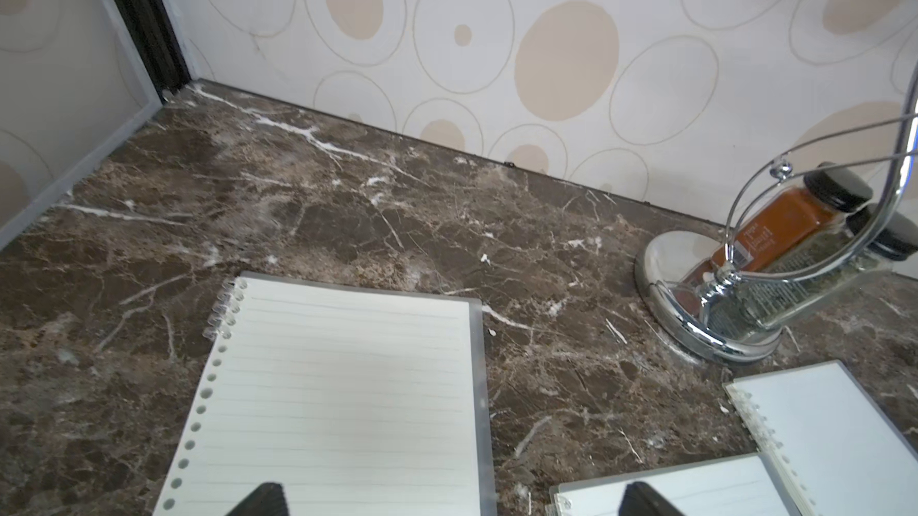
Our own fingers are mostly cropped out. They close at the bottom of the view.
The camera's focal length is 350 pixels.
the large lined notebook @ [339, 406] distance (gripper tips)	15.7 cm.
the page @ [724, 494] offset from the gripper tips along pointing direction	10.3 cm.
lateral move to align with the page @ [724, 494]	19.8 cm to the right.
